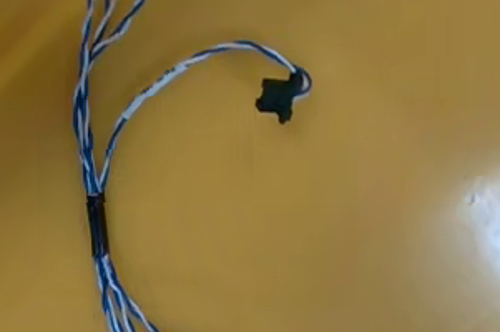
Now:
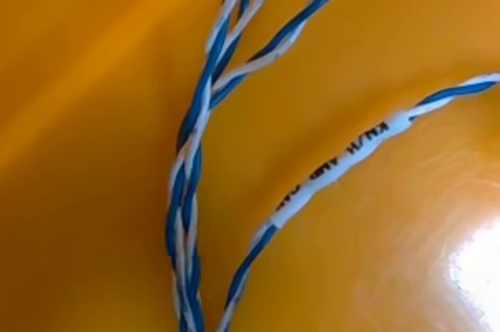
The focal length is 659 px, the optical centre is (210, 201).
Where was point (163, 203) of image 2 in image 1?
[71, 106]
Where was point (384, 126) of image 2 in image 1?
[173, 69]
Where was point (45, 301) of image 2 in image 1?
[17, 156]
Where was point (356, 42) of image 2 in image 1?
[161, 27]
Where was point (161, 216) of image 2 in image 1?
[70, 113]
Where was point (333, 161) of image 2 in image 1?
[150, 86]
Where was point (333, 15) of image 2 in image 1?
[148, 14]
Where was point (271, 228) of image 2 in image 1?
[123, 119]
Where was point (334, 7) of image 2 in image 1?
[149, 10]
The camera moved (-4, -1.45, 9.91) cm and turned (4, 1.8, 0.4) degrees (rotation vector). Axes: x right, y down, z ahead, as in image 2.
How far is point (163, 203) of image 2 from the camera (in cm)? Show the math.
In image 1: (71, 106)
Lens distortion: small
With the camera's turn undone = (71, 106) rotated by (-4, -1.8, -0.4) degrees = (50, 153)
Shift in x = 50 − 163 = -113 px
Pixels from centre = 50 − 210 = -160 px
Depth = (focal length × move right − pixels from centre × move ahead) ÷ shift = (659 × (-4) − (-160) × 9.91) ÷ (-113) = (-2636 − (-1585.6)) ÷ (-113) = -1050.4 ÷ (-113) = 9.3 cm
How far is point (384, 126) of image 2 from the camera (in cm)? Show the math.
In image 1: (173, 69)
Lens distortion: small
With the camera's turn undone = (173, 69) rotated by (-4, -1.8, -0.4) degrees = (152, 116)
Shift in x = 152 − 384 = -232 px
Pixels from centre = 152 − 210 = -58 px
Depth = (focal length × move right − pixels from centre × move ahead) ÷ shift = (659 × (-4) − (-58) × 9.91) ÷ (-232) = (-2636 − (-574.78)) ÷ (-232) = -2061.22 ÷ (-232) = 8.9 cm
